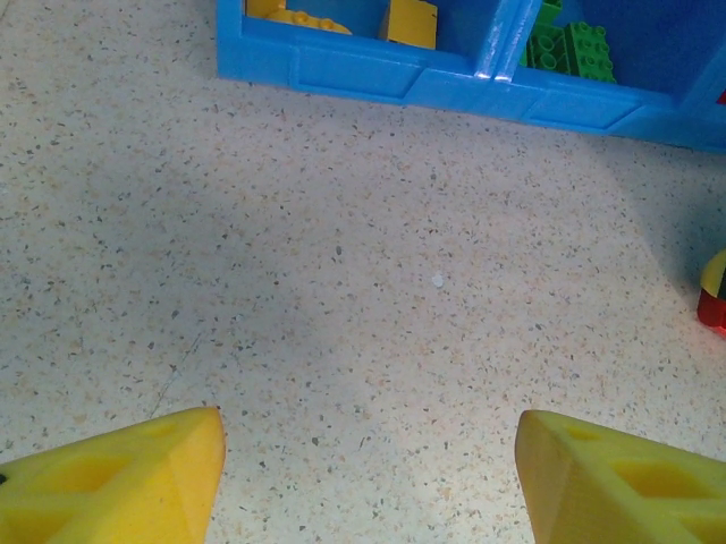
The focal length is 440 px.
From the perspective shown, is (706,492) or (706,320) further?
(706,320)

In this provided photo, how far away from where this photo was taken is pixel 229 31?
0.214 m

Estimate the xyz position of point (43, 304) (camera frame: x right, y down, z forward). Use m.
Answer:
(-0.154, 0.016, 0.210)

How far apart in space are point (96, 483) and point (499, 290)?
0.812ft

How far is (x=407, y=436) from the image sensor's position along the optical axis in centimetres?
23.9

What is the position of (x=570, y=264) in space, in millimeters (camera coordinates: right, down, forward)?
(142, -5, 302)

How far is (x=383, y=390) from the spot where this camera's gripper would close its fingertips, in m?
0.153

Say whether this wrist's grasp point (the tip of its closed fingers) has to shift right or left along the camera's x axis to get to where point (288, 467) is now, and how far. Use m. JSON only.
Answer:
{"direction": "left", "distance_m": 0.038}

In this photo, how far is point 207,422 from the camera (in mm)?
85

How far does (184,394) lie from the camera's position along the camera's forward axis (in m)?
0.215

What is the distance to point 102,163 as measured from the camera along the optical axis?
23.7 cm

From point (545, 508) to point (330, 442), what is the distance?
16.3cm

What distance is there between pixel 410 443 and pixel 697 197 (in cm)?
31.4

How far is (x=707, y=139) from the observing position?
328mm

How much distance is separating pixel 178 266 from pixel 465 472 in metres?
0.191

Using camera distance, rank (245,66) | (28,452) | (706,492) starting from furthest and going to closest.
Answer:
(245,66) > (28,452) > (706,492)

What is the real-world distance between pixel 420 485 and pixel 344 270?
0.406ft

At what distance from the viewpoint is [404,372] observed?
249 mm

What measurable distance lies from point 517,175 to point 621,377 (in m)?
0.152

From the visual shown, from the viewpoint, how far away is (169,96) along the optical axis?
0.258 m

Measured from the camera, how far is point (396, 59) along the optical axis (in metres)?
0.240

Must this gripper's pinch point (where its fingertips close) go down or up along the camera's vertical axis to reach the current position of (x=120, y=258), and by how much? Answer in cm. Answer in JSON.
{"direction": "up", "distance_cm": 4.1}

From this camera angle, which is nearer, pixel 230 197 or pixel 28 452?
pixel 28 452

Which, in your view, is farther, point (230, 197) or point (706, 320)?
point (706, 320)

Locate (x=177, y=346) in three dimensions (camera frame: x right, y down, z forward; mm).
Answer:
(-93, 38, 221)

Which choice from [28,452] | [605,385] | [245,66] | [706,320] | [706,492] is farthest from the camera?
[706,320]

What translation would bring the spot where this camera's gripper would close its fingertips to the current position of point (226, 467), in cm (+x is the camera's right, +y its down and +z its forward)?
(-6.7, 6.0, 11.8)
